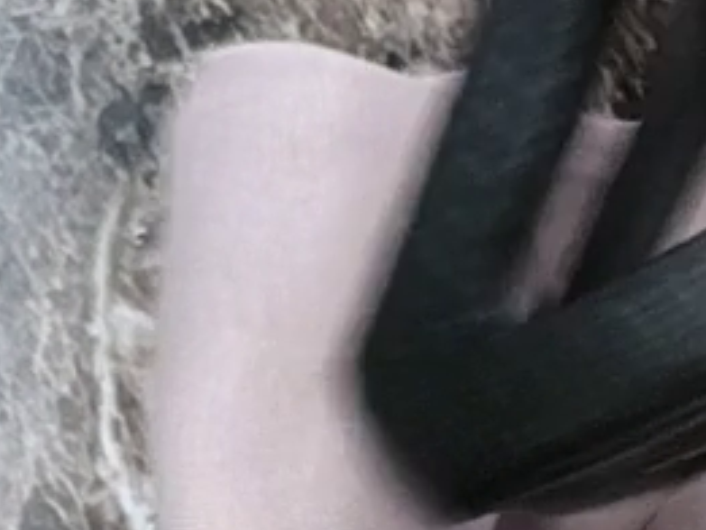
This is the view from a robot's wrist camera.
Q1. What distance is the spot at x=28, y=504 from the camera at? Round it.
A1. About 11 cm.

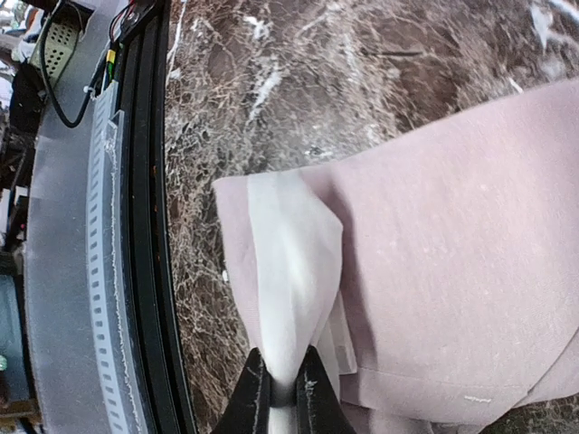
Q2. What distance is the spot at x=372, y=284 from the camera at? Round it.
A2. About 9 cm.

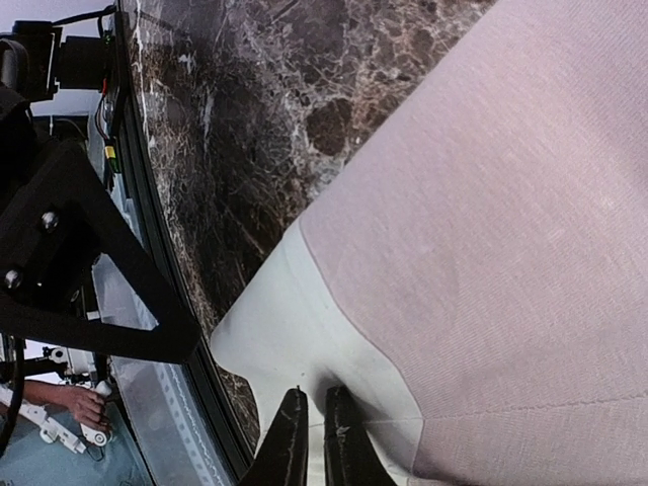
Q3. What distance is the spot at x=198, y=66 from the camera at? Round it.
A3. About 15 cm.

